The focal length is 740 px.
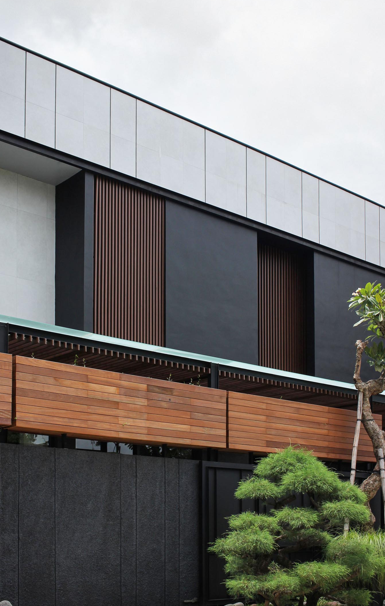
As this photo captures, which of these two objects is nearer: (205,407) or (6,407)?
(6,407)

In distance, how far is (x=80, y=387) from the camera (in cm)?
1014

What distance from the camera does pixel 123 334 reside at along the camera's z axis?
1493 cm

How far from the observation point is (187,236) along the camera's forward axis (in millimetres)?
16313

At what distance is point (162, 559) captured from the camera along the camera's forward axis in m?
10.9

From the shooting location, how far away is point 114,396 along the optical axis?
10540mm

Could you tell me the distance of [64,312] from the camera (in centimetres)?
1462

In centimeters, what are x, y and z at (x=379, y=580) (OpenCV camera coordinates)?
(306, 455, 1213)

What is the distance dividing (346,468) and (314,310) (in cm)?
524

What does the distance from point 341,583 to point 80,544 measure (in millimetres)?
3580

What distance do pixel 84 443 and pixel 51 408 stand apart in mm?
1579

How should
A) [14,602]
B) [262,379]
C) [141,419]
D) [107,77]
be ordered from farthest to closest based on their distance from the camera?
[107,77]
[262,379]
[141,419]
[14,602]

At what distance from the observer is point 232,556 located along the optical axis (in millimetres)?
9702

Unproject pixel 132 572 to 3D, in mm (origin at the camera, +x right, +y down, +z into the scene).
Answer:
(-854, 3821, 10457)

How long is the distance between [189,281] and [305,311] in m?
4.32

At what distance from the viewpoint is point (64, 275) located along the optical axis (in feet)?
48.5

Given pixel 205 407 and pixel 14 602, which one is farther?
pixel 205 407

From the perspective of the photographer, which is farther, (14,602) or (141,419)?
(141,419)

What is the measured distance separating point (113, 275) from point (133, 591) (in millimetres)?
6525

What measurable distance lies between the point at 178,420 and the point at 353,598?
3.50 meters

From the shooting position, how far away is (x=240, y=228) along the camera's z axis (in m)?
17.6

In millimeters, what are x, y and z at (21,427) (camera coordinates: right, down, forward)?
(-2195, 1593, 9440)

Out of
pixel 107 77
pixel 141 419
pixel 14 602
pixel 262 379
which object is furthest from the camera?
pixel 107 77
